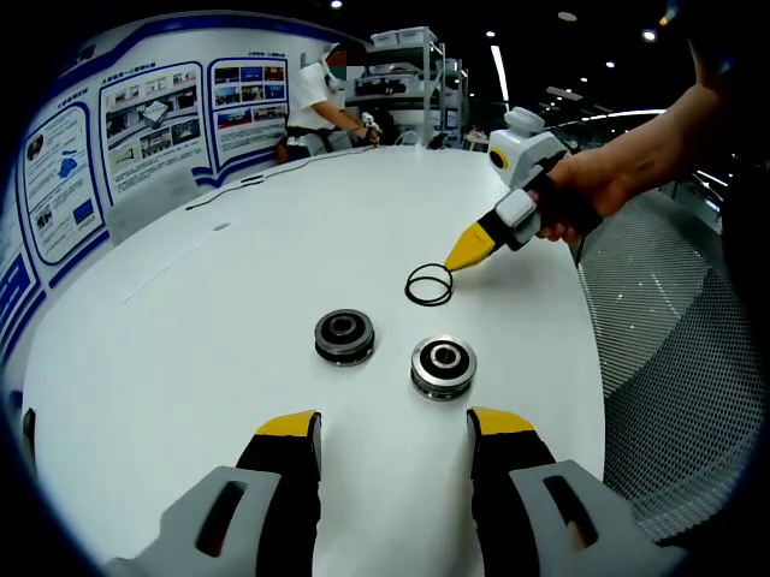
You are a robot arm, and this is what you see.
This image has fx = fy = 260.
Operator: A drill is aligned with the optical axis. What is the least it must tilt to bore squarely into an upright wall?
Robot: 37°
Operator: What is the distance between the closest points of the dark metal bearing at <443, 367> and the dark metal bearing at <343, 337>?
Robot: 3.0 centimeters
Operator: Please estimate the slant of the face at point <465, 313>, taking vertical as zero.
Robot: 90°
